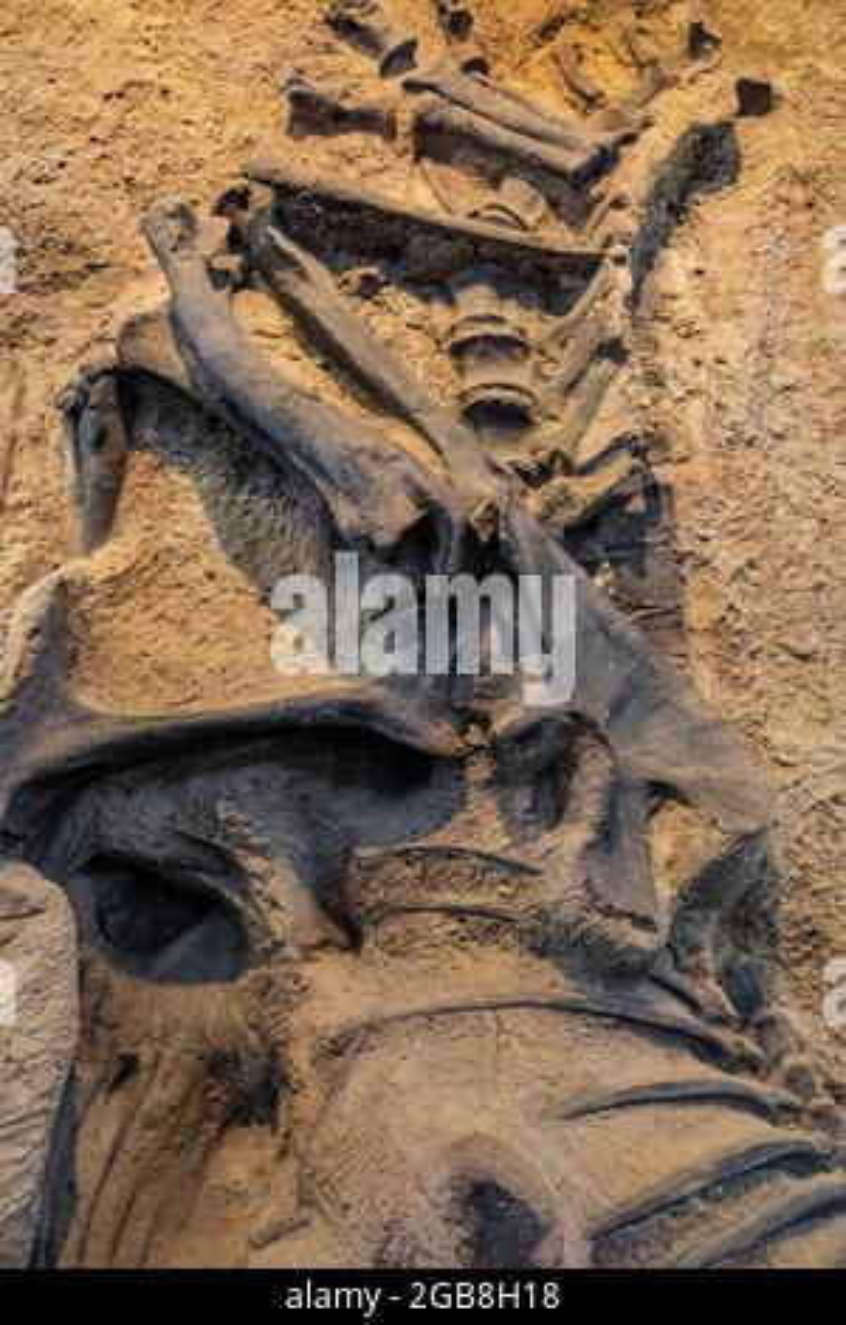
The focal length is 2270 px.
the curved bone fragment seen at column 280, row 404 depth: 185 centimetres
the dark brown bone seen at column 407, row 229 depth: 209 centimetres
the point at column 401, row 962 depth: 175 centimetres
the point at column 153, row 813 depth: 181 centimetres
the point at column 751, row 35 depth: 247 centimetres
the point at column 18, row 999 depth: 166 centimetres
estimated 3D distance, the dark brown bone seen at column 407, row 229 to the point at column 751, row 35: 60 centimetres
